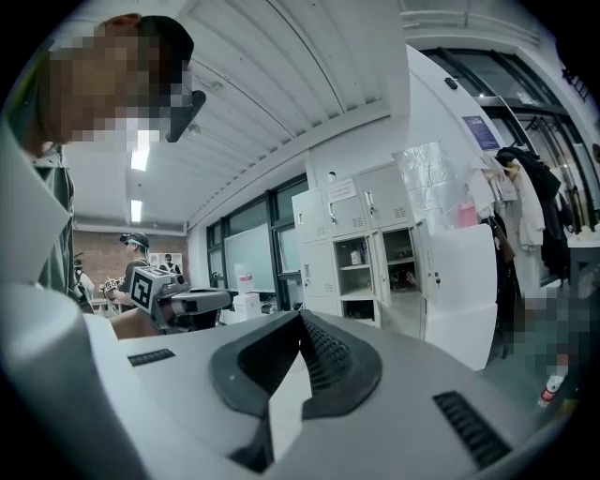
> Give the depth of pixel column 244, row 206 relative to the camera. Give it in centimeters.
I'd estimate 289.1 centimeters.
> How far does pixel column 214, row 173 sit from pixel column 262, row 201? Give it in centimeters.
That's roughly 100.2 centimeters.
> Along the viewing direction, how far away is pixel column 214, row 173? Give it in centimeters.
The depth is 210.5 centimeters.
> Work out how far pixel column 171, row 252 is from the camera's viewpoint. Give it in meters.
Around 3.369 meters.
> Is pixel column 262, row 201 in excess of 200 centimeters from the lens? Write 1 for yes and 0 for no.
1
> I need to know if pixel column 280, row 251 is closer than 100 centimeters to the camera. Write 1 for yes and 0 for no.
0
